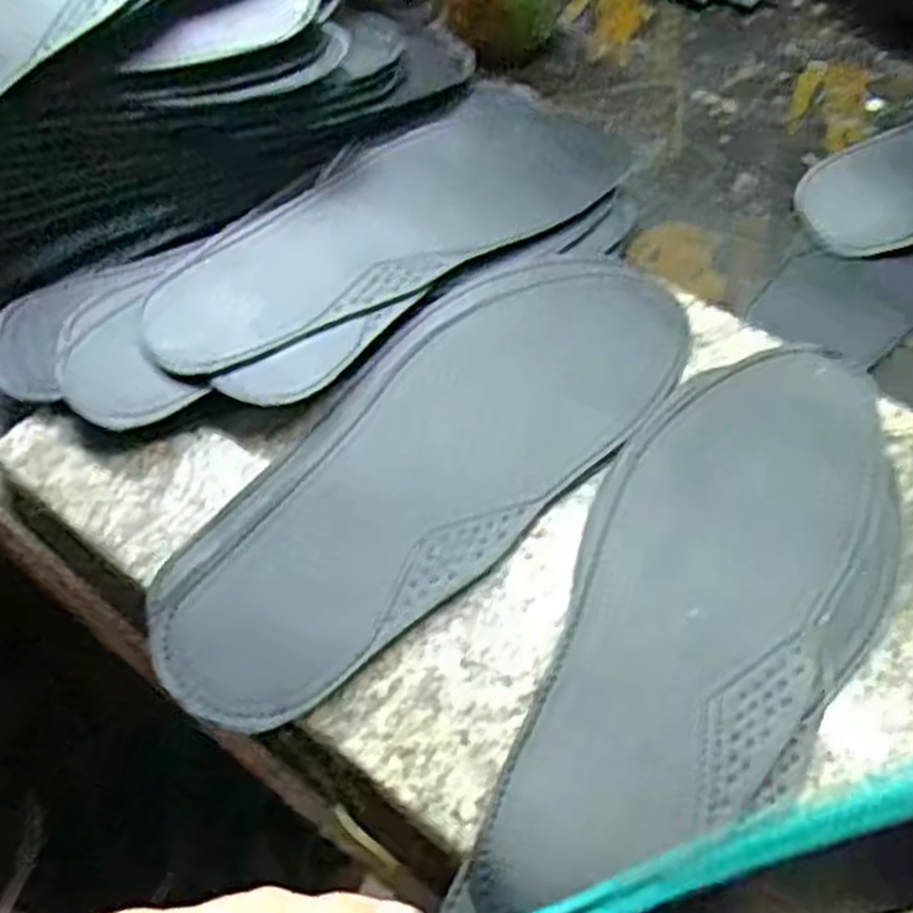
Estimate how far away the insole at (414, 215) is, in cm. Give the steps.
Edge pixels: (148, 354), (600, 128)
Real size: about 25.4 cm
Apparent size = sqrt((600 - 148)^2 + (354 - 128)^2) = 505 px
Focal length: about 950 px
Depth = focal length * real size / apparent size = 950 * 25.4 / 505 = 47.8 cm
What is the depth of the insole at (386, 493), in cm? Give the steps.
Edge pixels: (181, 705), (633, 267)
Real size: about 26.7 cm
Apparent size = sqrt((633 - 181)^2 + (705 - 267)^2) = 629 px
Depth = focal length * real size / apparent size = 950 * 26.7 / 629 = 40.3 cm
